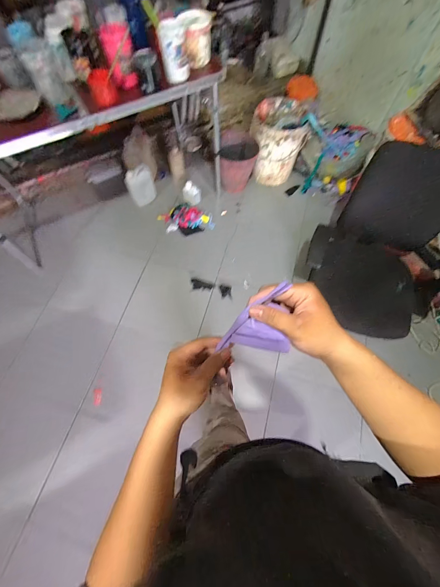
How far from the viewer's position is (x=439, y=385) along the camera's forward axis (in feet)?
3.956

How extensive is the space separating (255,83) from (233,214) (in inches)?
40.37

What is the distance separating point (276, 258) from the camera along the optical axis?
1.513 meters

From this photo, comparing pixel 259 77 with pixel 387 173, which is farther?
pixel 259 77

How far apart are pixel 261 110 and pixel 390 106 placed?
2.374ft

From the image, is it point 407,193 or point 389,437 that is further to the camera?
point 407,193

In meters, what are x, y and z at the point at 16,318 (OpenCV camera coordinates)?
(-0.918, 0.111, 1.189)

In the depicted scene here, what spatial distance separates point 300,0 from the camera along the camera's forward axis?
1705 mm

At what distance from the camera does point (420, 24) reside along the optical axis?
123.8 cm

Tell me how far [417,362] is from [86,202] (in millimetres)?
2042

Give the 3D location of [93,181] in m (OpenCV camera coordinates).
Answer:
(-0.773, -0.684, 1.608)

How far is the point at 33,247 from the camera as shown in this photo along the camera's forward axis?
59.27 inches

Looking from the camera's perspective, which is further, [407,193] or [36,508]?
[407,193]

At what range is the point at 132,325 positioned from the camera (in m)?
1.323

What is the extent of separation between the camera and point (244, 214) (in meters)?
1.624

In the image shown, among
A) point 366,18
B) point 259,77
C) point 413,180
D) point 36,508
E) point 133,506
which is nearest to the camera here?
point 133,506

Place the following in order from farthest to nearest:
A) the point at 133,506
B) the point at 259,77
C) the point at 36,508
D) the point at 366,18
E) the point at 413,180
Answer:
the point at 259,77
the point at 366,18
the point at 413,180
the point at 36,508
the point at 133,506

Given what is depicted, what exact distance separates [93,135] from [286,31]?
156.8 centimetres

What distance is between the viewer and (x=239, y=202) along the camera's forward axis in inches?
63.04

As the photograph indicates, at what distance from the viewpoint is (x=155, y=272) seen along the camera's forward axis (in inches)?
57.02

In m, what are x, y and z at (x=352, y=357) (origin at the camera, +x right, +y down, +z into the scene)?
(0.137, 0.065, 0.271)

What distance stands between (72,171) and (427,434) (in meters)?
1.917

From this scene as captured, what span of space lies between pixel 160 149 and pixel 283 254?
101.1 centimetres
